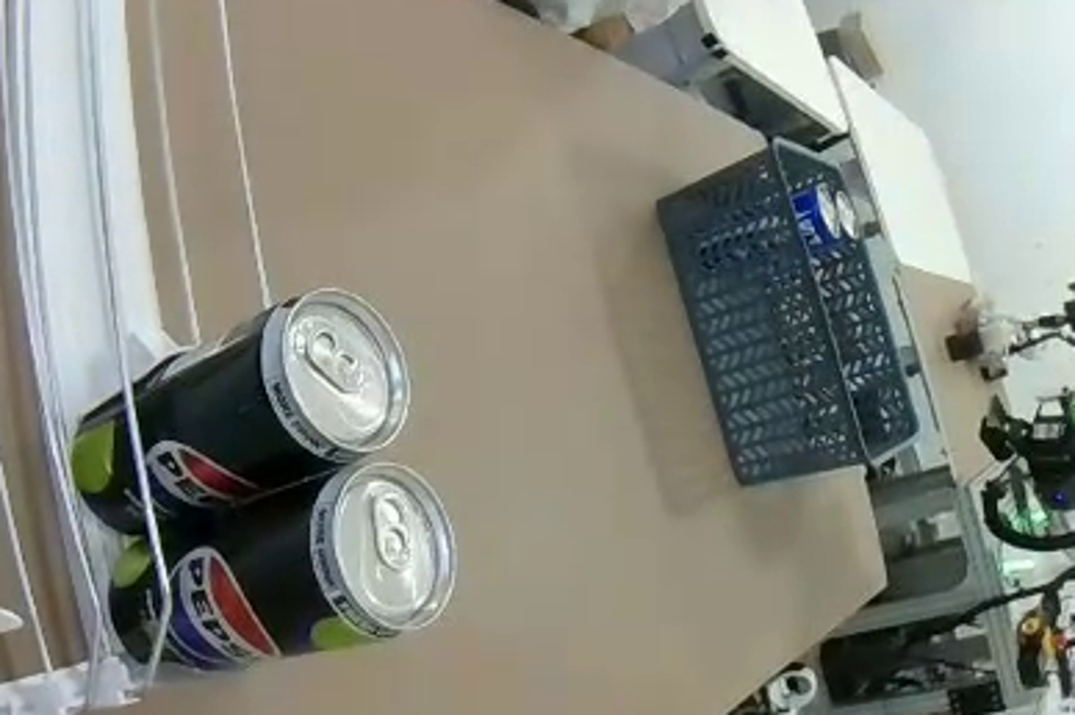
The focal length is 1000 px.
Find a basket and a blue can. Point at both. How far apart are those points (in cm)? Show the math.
Basket: at (807, 378), depth: about 85.5 cm
Blue can: at (818, 220), depth: about 86.3 cm
Gap across the image: about 14.6 cm
Depth gap = 86.3 - 85.5 = 0.8 cm
Distance = sqrt(gap across the image^2 + depth gap^2) = sqrt(14.6^2 + 0.8^2) = 14.6 cm
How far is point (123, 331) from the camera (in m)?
0.38
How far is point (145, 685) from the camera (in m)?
0.36
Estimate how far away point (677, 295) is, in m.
0.89
